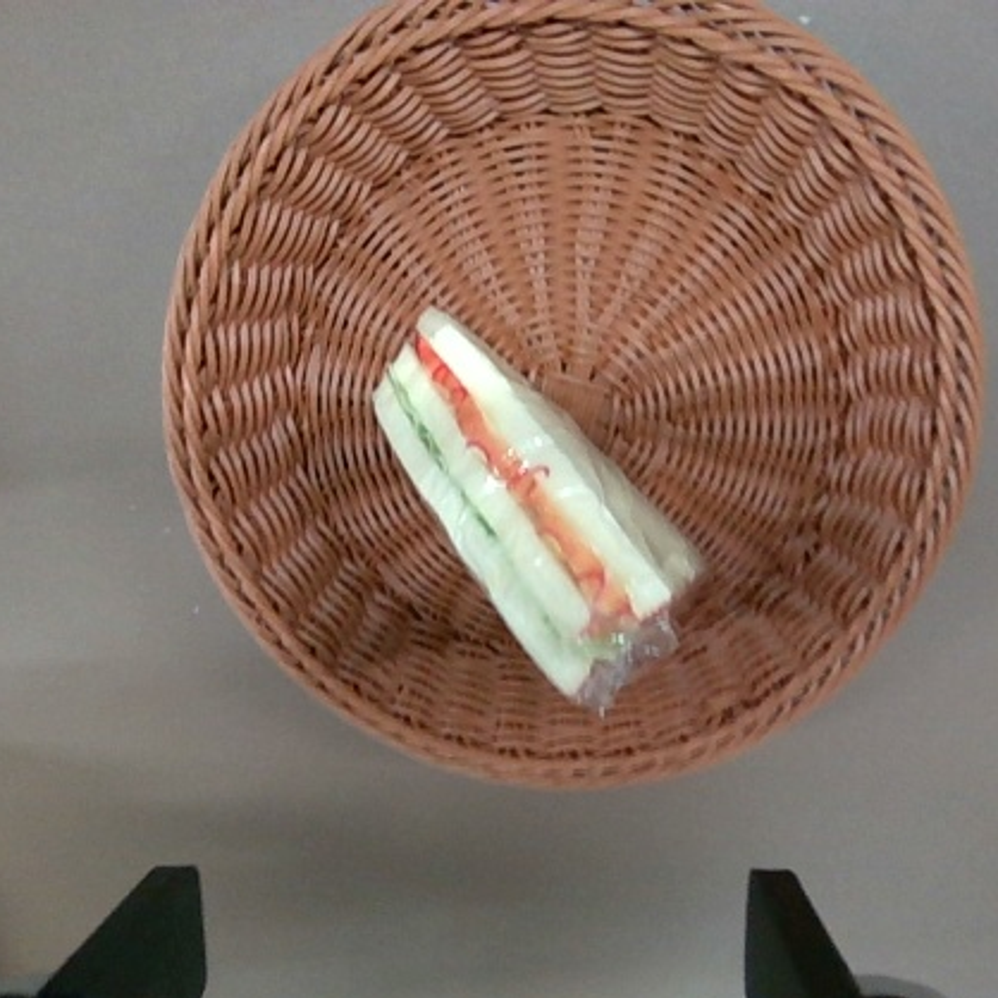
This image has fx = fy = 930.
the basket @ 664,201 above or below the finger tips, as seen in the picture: above
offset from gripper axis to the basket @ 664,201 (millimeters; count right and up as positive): 56, 162
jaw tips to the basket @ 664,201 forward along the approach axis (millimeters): 209
